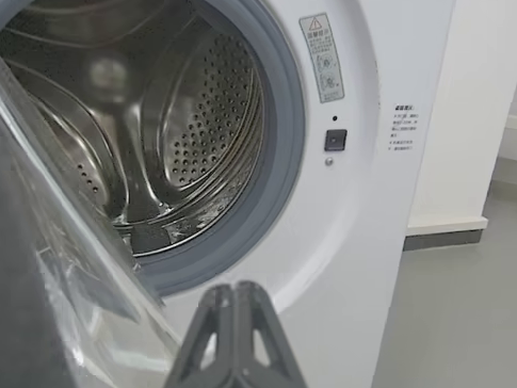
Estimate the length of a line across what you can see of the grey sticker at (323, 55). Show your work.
Physical size ≈ 7.9 cm
Endpoints: (312, 16), (335, 99)
Apparent size = √((335 − 312)² + (99 − 16)²) = 86 px
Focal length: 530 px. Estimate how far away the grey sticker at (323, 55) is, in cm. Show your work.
Depth = focal length × physical size / apparent size = 530 × 7.9 / 86 = 48.7 cm
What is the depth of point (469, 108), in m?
1.223
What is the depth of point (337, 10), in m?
0.470
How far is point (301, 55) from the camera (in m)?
0.485
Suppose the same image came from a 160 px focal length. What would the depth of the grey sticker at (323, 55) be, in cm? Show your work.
Depth = focal length × physical size / apparent size = 160 × 7.9 / 86 = 14.7 cm
